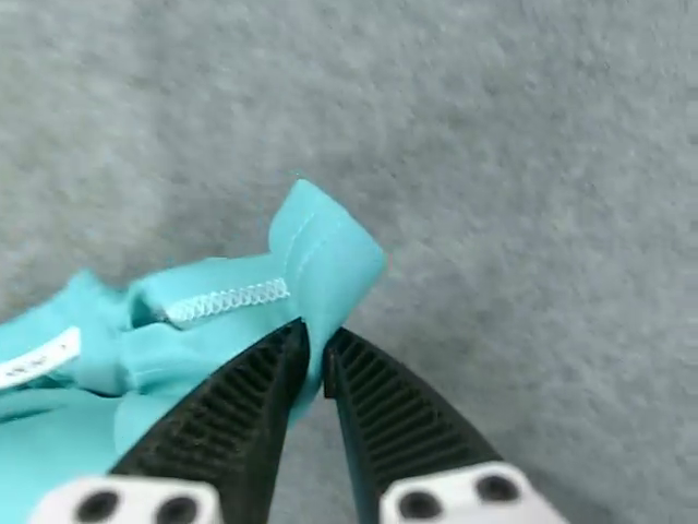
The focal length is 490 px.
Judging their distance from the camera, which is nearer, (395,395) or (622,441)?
(395,395)

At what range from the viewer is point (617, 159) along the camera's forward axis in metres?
0.293

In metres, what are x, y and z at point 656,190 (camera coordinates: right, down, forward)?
(0.186, -0.038, 0.296)

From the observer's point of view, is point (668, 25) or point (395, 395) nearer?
point (395, 395)

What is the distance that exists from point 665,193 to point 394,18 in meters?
0.190

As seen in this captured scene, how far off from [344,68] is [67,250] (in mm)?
178

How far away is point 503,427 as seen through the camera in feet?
0.944

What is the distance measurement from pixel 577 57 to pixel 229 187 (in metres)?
0.213

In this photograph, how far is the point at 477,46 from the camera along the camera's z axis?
282mm

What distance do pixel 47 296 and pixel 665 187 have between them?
0.355 meters

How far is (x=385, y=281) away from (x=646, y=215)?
16.1cm

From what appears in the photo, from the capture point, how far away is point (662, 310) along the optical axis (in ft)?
0.976

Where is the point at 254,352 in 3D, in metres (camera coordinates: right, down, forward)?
(-0.020, 0.022, 0.115)

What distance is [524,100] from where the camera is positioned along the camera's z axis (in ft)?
0.939

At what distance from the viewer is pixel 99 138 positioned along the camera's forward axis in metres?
0.263

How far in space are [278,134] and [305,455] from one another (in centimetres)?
17.8

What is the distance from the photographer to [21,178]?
260mm

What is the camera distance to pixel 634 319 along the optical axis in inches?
11.63

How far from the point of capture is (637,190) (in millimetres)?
295

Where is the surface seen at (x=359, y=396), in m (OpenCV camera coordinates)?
(0.003, 0.030, 0.103)

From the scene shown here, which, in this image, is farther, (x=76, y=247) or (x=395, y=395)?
(x=76, y=247)
